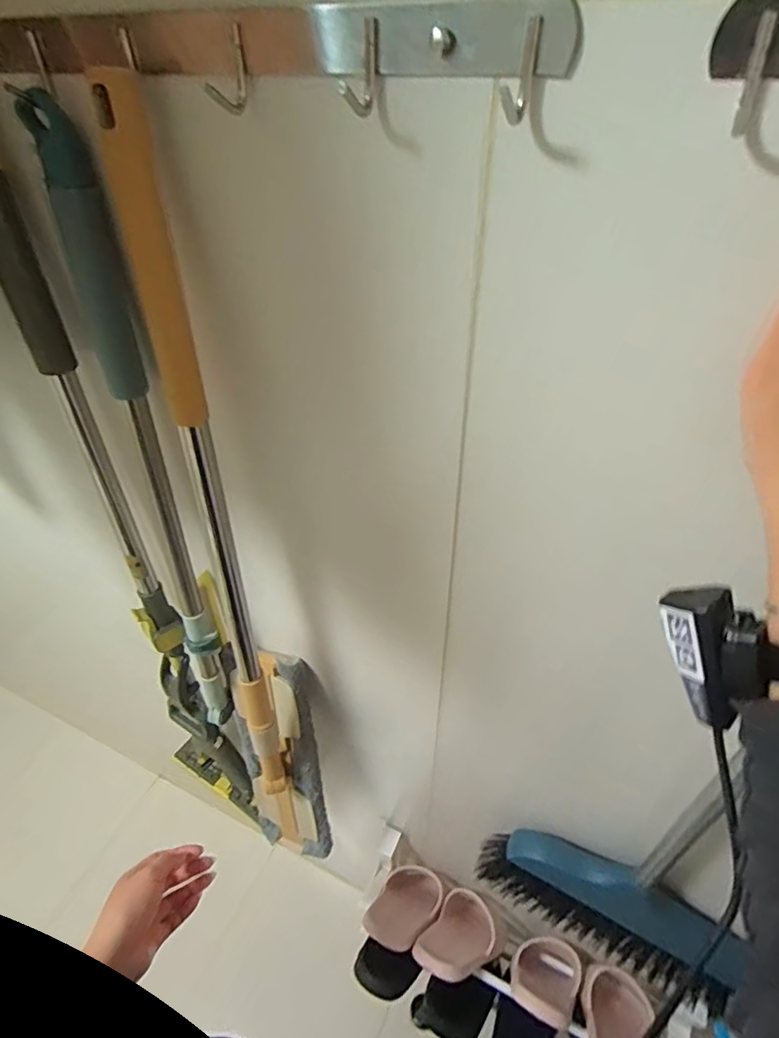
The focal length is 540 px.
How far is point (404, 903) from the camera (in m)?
0.87
